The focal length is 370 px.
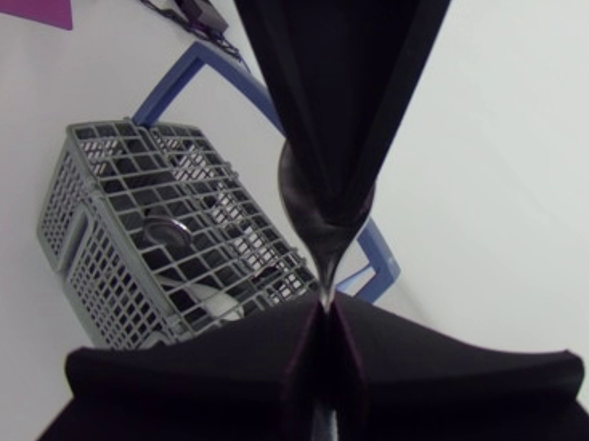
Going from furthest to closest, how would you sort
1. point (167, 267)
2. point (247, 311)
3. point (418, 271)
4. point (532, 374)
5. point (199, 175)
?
point (418, 271)
point (199, 175)
point (247, 311)
point (167, 267)
point (532, 374)

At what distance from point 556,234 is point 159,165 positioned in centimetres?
68.3

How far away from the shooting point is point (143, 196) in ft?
0.76

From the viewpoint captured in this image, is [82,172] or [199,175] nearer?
[82,172]

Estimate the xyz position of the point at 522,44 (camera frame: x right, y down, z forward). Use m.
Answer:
(0.468, -0.367, 0.586)

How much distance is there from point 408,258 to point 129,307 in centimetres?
63.9

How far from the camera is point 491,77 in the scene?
633 mm

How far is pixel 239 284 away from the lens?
242 millimetres

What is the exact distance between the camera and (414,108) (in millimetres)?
733

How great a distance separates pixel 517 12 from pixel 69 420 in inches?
34.68

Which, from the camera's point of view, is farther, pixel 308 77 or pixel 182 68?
pixel 182 68

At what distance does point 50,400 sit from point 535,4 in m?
0.98

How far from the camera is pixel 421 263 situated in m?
0.73

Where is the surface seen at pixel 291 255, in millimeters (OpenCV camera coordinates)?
(-3, 30, 312)

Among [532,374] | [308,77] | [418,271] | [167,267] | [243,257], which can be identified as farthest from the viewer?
[418,271]

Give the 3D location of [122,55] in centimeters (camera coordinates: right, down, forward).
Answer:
(-31.9, -29.2, 56.2)

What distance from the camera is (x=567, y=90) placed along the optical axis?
542mm

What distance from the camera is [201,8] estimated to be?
2.997 feet

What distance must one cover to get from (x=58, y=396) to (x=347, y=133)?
265 millimetres

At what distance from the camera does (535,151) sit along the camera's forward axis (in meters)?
0.59

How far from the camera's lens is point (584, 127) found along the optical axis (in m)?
0.53

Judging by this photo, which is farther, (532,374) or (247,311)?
(247,311)

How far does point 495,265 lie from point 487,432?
0.72 meters
